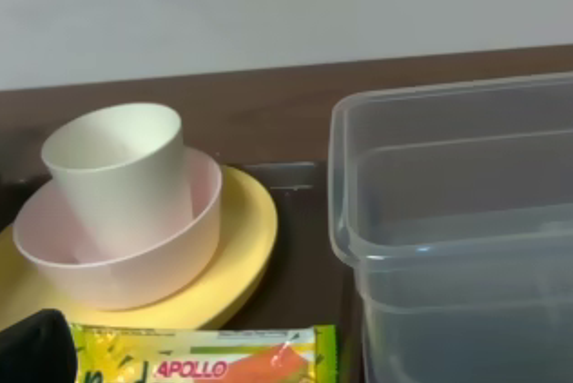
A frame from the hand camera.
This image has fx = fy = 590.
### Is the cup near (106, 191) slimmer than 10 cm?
Yes

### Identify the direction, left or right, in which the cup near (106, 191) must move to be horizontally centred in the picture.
Right

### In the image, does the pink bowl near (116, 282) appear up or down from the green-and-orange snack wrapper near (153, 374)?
Up

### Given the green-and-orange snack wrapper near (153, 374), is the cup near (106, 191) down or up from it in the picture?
Up

